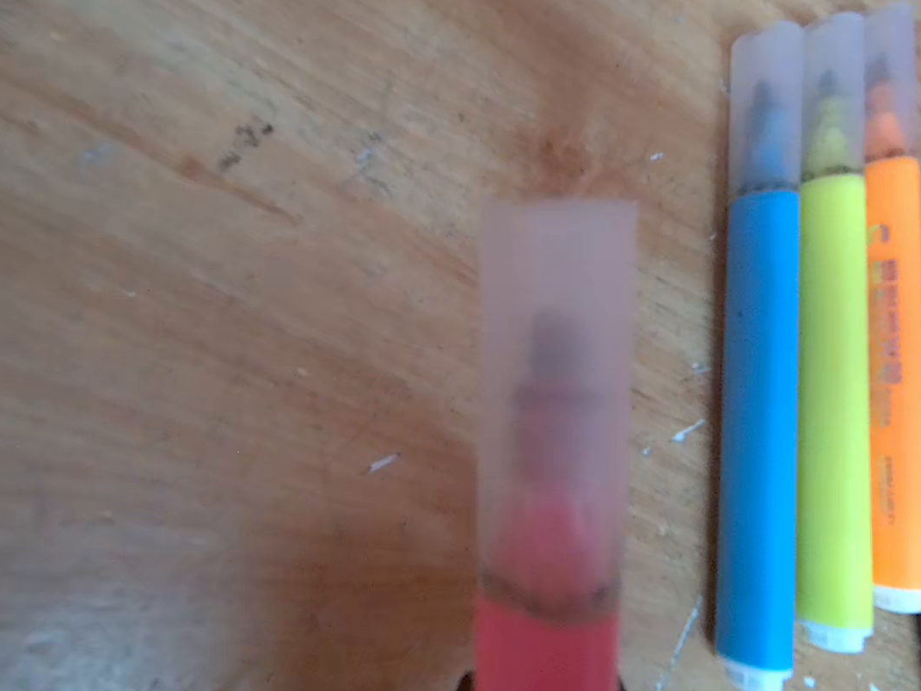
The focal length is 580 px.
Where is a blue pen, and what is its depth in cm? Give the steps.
Location: (766, 56)
Opposite edges: (723, 357), (798, 358)
Size in pixels = √((798 − 723)² + (358 − 357)²) = 75 px
Actual size ≈ 1.6 cm
Depth = focal length × actual size ÷ size in pixels = 580 × 1.6 ÷ 75 = 12.4 cm
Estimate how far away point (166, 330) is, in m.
0.10
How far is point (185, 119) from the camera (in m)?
0.10
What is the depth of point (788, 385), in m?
0.12
